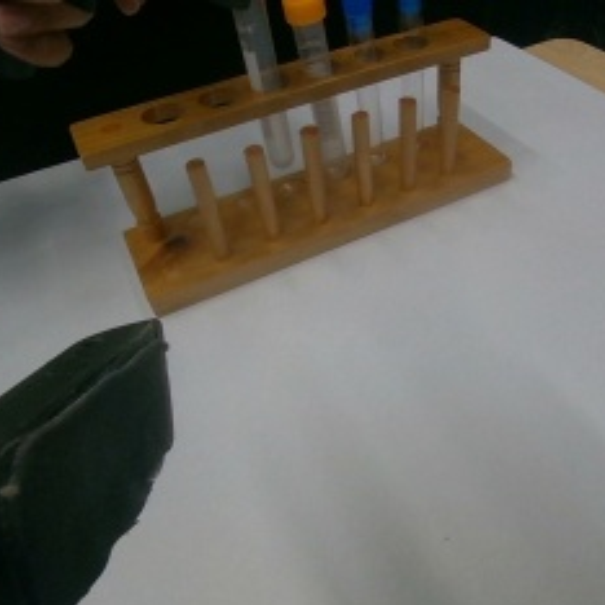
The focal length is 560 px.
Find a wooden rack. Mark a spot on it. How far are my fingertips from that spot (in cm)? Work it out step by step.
Where the fingertips would meet: at (428, 342), depth ≈ 11.2 cm
Wooden rack: at (205, 249), depth ≈ 32.1 cm
Forward = object depth - fingertip depth = 32.1 - 11.2 = 20.9 cm
Right of the fingertips ≈ -11.1 cm
Down from the fingertips ≈ -4.1 cm
Distance = sqrt(forward^2 + right^2 + down^2) = sqrt(20.9^2 + (-11.1)^2 + (-4.1)^2) = 24.0 cm
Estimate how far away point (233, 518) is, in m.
0.226
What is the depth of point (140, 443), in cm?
7.9
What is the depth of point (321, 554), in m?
0.215
